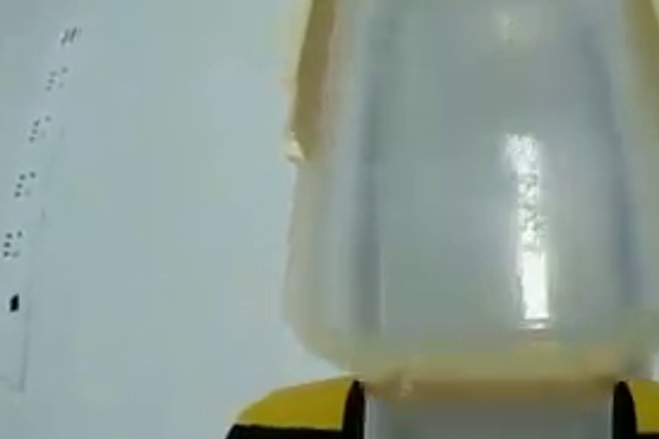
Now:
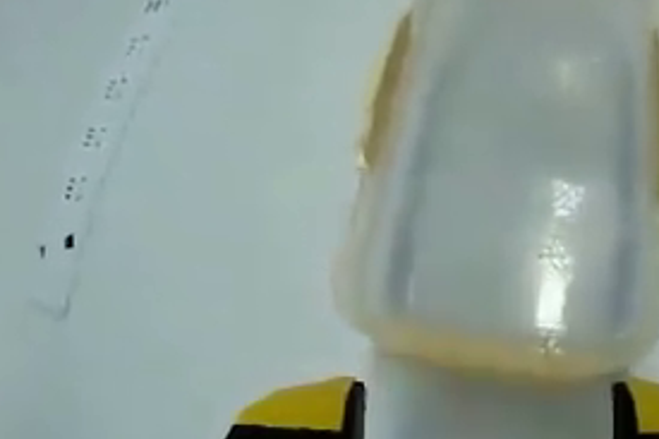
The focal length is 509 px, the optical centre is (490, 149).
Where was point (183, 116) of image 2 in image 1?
[108, 144]
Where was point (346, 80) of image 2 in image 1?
[274, 73]
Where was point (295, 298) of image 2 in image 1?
[252, 328]
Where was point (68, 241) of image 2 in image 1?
[13, 302]
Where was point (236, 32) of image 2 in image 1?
[153, 44]
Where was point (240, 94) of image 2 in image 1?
[164, 109]
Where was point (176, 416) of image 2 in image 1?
out of view
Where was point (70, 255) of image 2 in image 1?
[18, 317]
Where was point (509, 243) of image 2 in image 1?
[484, 225]
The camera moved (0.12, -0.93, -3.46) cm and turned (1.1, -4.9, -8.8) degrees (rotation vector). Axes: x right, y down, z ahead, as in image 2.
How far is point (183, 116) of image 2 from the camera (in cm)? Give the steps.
Match in image 1: (108, 144)
Lens distortion: too large to triangulate
Depth ≈ 29.3 cm
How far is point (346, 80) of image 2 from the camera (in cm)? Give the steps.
Match in image 1: (274, 73)
Lens distortion: too large to triangulate
Depth ≈ 29.1 cm
